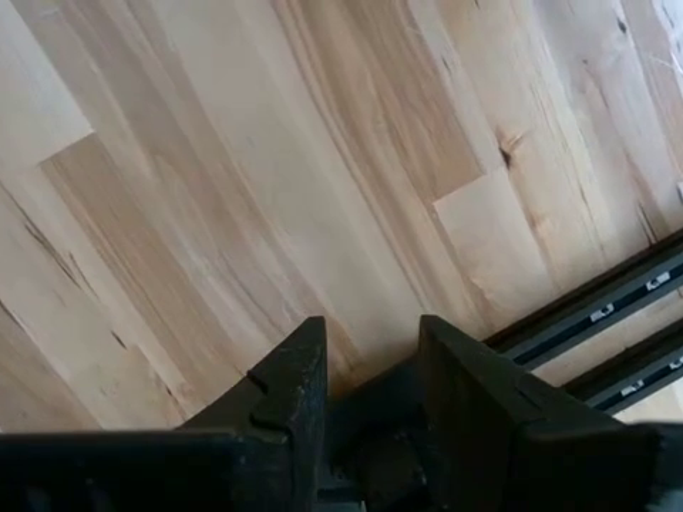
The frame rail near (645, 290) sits 266mm from the camera.
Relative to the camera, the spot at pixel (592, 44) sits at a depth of 244mm.
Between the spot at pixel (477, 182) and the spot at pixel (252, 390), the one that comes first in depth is the spot at pixel (252, 390).
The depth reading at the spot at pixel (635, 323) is 282mm.
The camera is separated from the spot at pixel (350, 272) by 252mm.
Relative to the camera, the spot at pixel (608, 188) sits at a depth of 263mm.
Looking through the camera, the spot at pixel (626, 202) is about 267mm away.
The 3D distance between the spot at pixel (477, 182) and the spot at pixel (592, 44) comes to 93mm.
